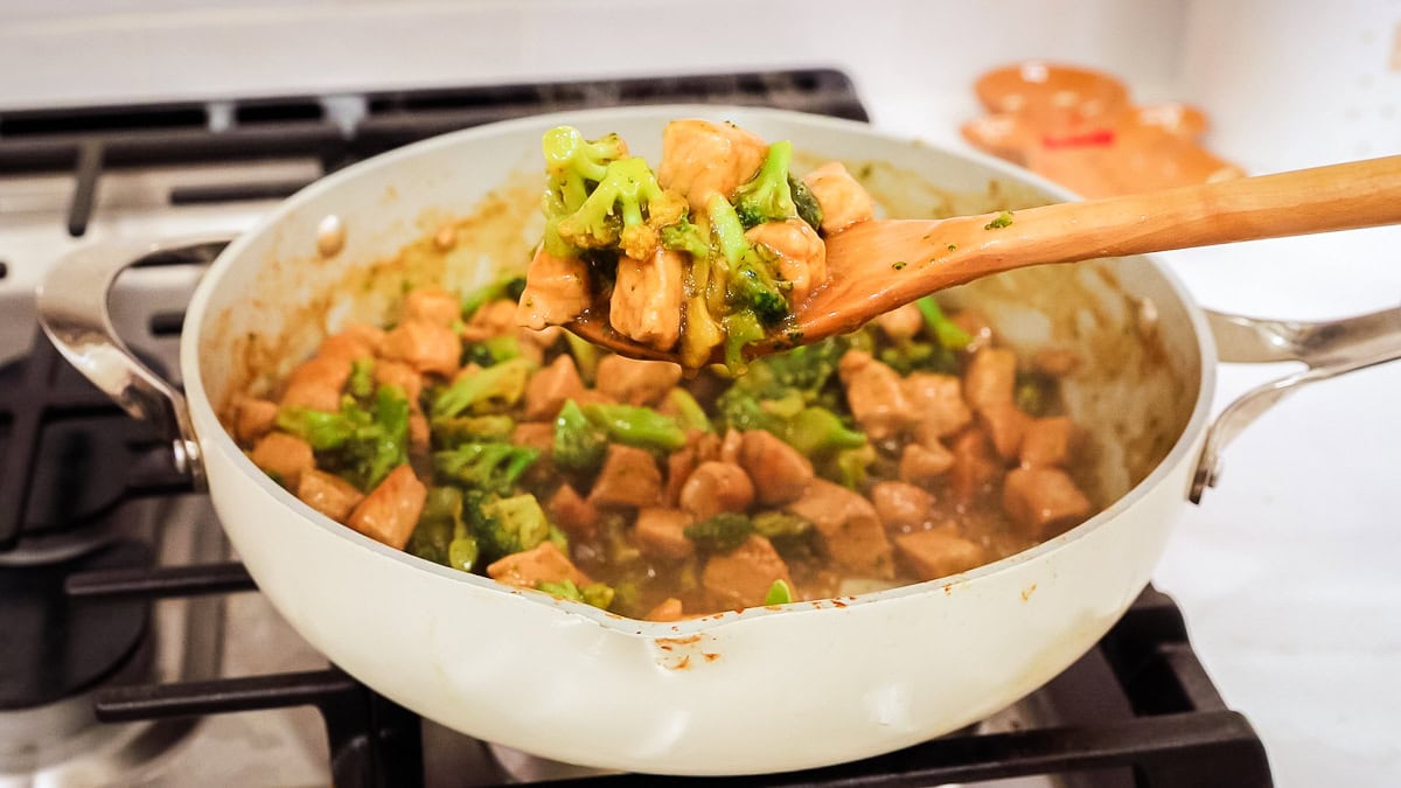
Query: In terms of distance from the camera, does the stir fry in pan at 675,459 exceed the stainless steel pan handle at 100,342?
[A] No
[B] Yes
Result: B
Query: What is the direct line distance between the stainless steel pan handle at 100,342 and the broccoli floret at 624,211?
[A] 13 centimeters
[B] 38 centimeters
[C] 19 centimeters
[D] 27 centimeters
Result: A
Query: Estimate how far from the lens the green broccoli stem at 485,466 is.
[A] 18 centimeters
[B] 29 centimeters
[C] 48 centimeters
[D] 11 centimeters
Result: C
